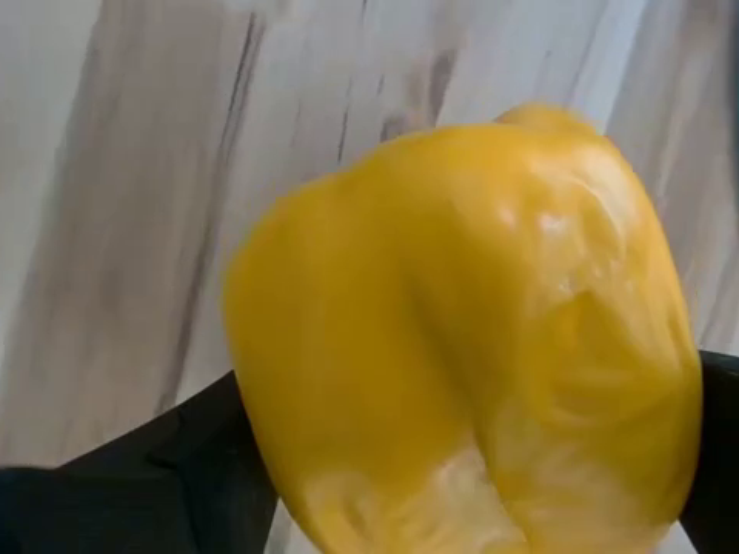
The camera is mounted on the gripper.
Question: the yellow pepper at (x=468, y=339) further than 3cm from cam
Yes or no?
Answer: yes

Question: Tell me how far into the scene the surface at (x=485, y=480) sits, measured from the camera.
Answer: approx. 6.8cm

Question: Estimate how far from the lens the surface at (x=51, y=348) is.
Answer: approx. 13.6cm

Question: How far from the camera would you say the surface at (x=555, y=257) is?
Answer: approx. 6.1cm

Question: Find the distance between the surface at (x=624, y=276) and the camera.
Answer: approx. 6.3cm

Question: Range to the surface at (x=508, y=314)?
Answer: approx. 6.0cm

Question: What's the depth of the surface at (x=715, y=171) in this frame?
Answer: approx. 13.3cm

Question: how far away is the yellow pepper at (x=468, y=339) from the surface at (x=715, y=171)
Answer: approx. 11.7cm

